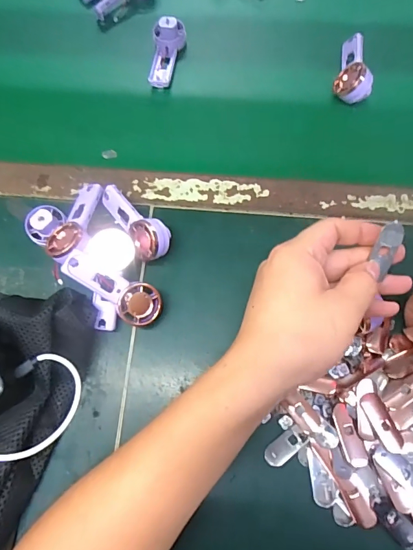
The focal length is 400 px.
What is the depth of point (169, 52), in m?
0.47
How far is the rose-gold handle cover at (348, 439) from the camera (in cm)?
34.5
